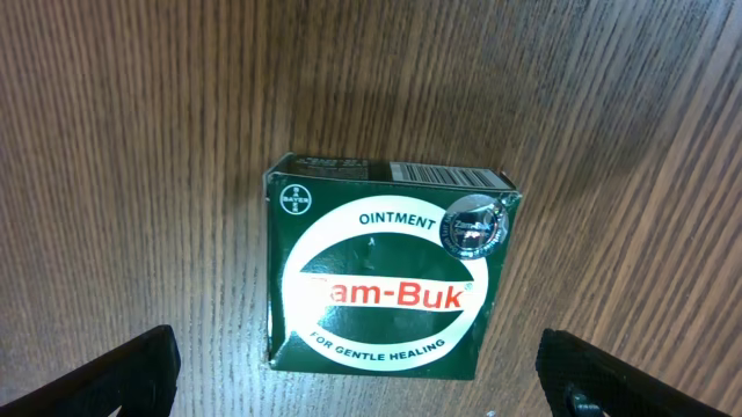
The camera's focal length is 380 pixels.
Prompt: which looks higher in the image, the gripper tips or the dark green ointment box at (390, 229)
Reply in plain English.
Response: The dark green ointment box at (390, 229) is higher in the image.

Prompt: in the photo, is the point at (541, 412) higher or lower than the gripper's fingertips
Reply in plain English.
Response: The point at (541, 412) is lower in the photo.

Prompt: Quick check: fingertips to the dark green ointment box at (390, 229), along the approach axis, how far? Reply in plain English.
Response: The axial distance from the jaws to the dark green ointment box at (390, 229) is 0.014 m.

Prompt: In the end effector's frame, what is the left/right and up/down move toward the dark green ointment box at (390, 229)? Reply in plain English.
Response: The sideways and vertical offset from the gripper's axis to the dark green ointment box at (390, 229) is 0.006 m to the right and 0.026 m up.

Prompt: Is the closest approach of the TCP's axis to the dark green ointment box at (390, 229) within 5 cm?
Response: Yes.

